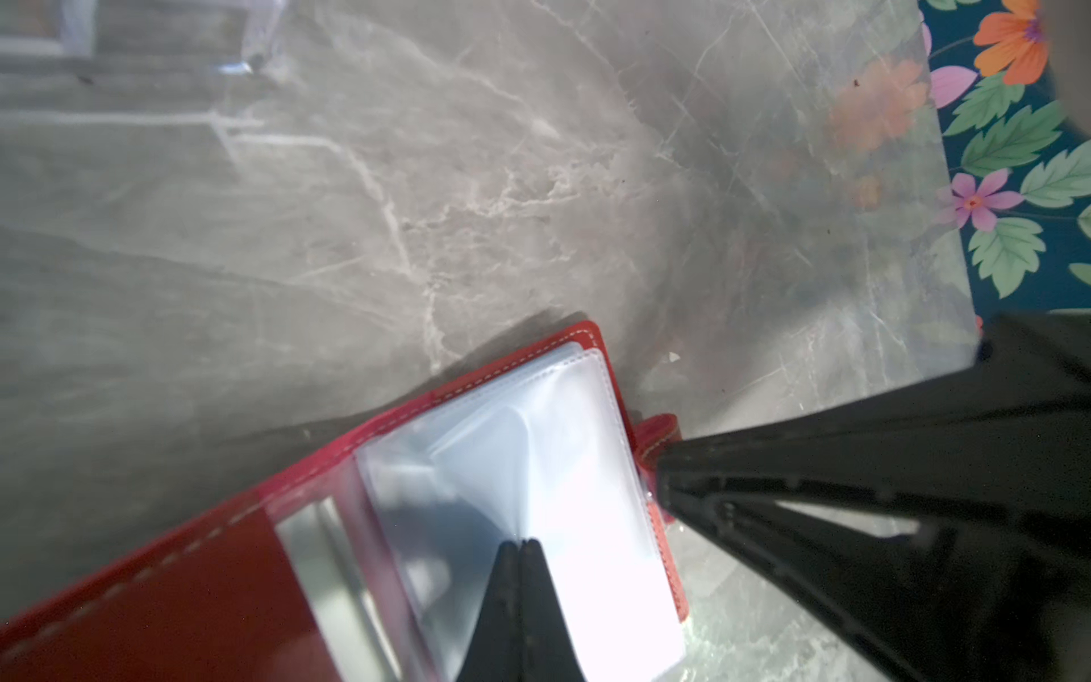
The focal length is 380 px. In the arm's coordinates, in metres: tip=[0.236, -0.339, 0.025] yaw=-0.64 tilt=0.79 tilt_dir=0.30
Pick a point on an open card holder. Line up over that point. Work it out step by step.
Open card holder: pixel (177, 590)
Where the gripper would land: (497, 544)
Error right in the image ≈ -0.068 m
Error up in the image ≈ 0.004 m
Image right, in the arm's axes = (cos(yaw), sin(yaw)) = (cos(-0.64), sin(-0.64)) = (0.802, -0.597)
Image up, in the arm's axes = (-sin(yaw), cos(yaw)) = (0.597, 0.802)
Move = error right × image right + error up × image up = -0.068 × (0.802, -0.597) + 0.004 × (0.597, 0.802) = (-0.052, 0.044) m
New position = tip + move = (0.236, -0.339) + (-0.052, 0.044) = (0.184, -0.295) m
Distance to move = √((-0.052)² + 0.044²) = 0.068 m
Already lined up (within 0.02 m)? 0.068 ≥ 0.02, so no
